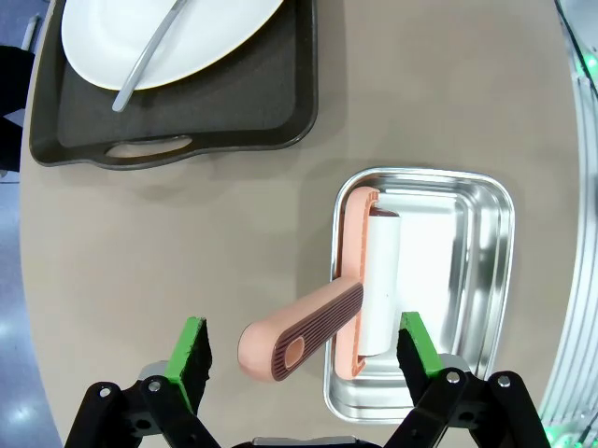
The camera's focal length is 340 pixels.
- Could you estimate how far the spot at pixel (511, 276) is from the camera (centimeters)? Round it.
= 26
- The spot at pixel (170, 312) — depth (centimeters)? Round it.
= 29
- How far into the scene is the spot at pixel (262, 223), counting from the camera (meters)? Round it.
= 0.28
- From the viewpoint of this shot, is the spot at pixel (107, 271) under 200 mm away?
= No
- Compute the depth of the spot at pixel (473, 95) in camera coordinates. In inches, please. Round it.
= 10
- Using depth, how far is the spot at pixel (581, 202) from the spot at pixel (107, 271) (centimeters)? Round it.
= 47
